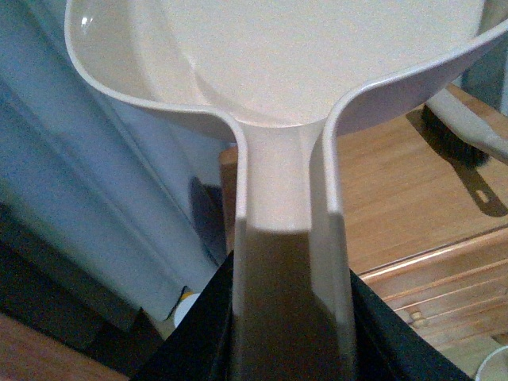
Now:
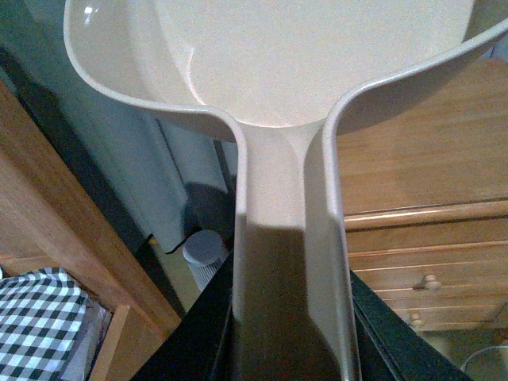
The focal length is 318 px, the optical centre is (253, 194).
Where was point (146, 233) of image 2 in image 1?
[137, 305]
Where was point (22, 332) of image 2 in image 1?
out of view
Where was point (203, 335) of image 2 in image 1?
on the gripper
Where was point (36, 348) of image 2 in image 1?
out of view
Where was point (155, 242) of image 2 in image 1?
[147, 313]
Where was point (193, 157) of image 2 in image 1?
[162, 230]
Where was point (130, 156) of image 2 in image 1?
[99, 243]
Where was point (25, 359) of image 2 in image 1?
out of view
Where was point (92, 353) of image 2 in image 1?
out of view
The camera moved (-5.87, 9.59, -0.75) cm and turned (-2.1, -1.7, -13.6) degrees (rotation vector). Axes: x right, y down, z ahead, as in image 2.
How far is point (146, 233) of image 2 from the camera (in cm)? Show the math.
Same point in image 1: (137, 305)
Lens distortion: small
Corrected for the turn = (137, 305) rotated by (2.1, 1.7, 13.6) degrees = (128, 263)
Parallax in y = 263 − 233 = 30 px
Pixels from centre = 263 − 194 = 69 px
Depth = (focal length × move down − pixels from centre × move ahead) ÷ parallax = (318 × 9.59 − 69 × (-0.75)) ÷ 30 = (3049.62 − (-51.75)) ÷ 30 = 3101.37 ÷ 30 = 103.4 cm
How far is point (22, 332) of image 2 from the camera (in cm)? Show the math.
Same point in image 1: out of view, so can't triangulate
Depth by eye ≈ 39.6 cm
